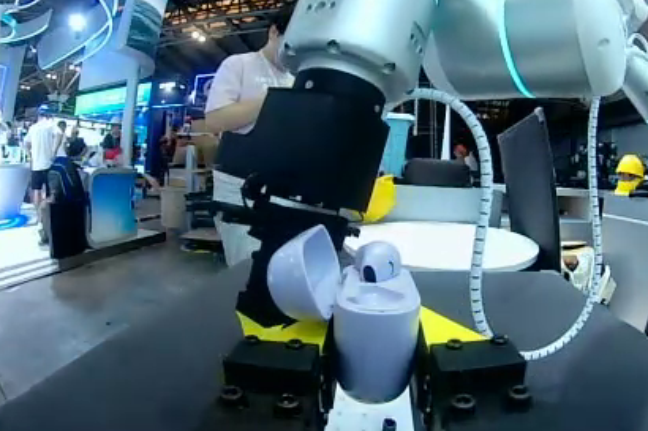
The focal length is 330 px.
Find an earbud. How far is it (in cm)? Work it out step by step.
Pixel: (378, 259)
Edge pixels: (354, 262), (400, 262)
Span in pixels = 400 - 354 = 46 px
Real span ≈ 1.4 cm
Distance from the camera = focal length · real span / span in pixels = 330 · 1.4 / 46 = 10.0 cm
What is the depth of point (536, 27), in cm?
20.1
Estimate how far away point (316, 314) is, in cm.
9.7
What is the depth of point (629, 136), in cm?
441.9
